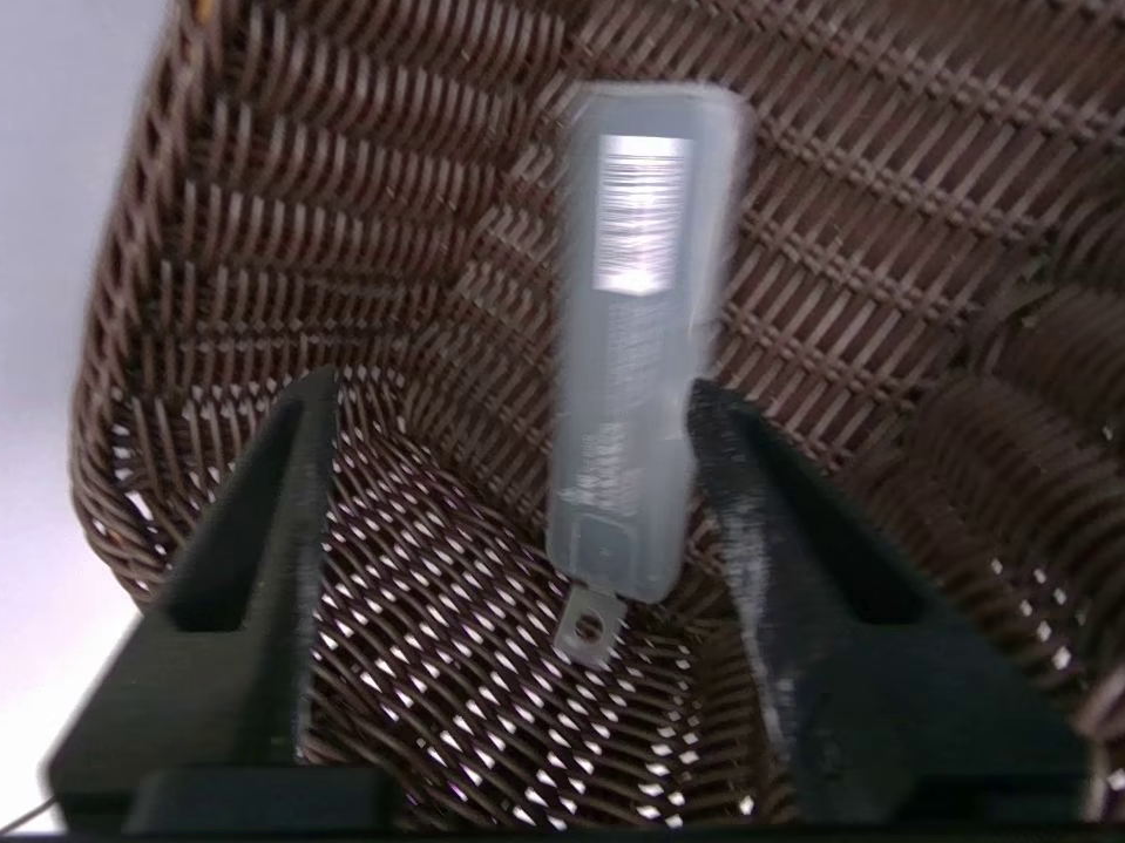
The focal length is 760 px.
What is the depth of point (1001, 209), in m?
0.158
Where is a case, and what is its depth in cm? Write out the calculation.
Pixel: (639, 340)
Edge pixels: (600, 665), (663, 85)
Apparent size = √((663 - 600)² + (665 - 85)²) = 583 px
True size ≈ 14.8 cm
Depth = focal length · true size / apparent size = 760 · 14.8 / 583 = 19.3 cm
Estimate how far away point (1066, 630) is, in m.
0.104
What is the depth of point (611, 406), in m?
0.191
